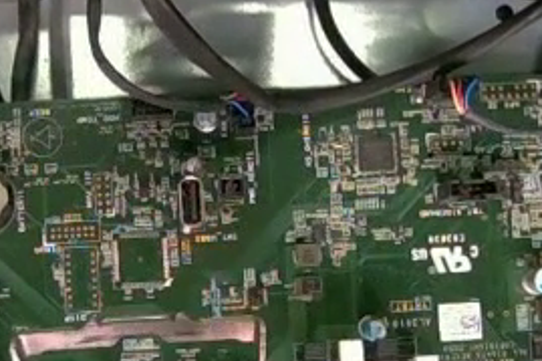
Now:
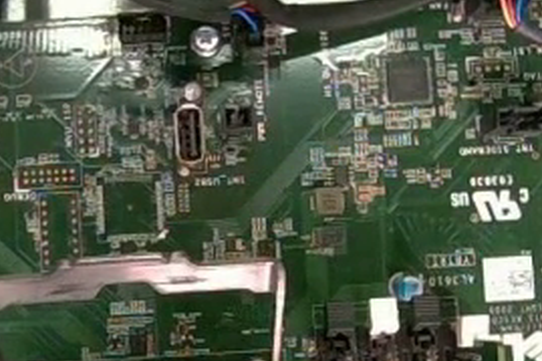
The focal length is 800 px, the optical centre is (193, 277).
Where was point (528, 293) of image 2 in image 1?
[477, 334]
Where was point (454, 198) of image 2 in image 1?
[414, 253]
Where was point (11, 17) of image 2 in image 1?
[39, 91]
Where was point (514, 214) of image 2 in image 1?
[465, 267]
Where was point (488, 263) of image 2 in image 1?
[443, 308]
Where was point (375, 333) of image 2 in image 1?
out of view
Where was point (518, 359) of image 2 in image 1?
out of view
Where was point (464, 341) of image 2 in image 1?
out of view
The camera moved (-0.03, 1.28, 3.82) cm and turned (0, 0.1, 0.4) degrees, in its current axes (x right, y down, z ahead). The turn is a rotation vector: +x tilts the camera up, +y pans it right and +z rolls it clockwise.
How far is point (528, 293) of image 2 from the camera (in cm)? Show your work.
Same point in image 1: (477, 334)
Lens distortion: small
With the camera's turn undone = (477, 334) rotated by (0, -0.1, -0.4) degrees = (476, 332)
Disparity in x = 476 - 528 = -52 px
Pixels from centre = 476 - 193 = 283 px
Depth = (focal length * move right - pixels from centre * move ahead) / disparity = (800 * (-0.03) - 283 * 3.82) / (-52) = (-24 - 1081.06) / (-52) = -1105.06 / (-52) = 21.3 cm
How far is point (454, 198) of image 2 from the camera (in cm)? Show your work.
Same point in image 1: (414, 253)
Lens distortion: small
With the camera's turn undone = (414, 253) rotated by (0, -0.1, -0.4) degrees = (412, 251)
Disparity in y = 251 - 198 = 53 px
Pixels from centre = 251 - 277 = -26 px
Depth = (focal length * move down - pixels from centre * move ahead) / disparity = (800 * 1.28 - (-26) * 3.82) / 53 = (1024 - (-99.32)) / 53 = 1123.32 / 53 = 21.2 cm
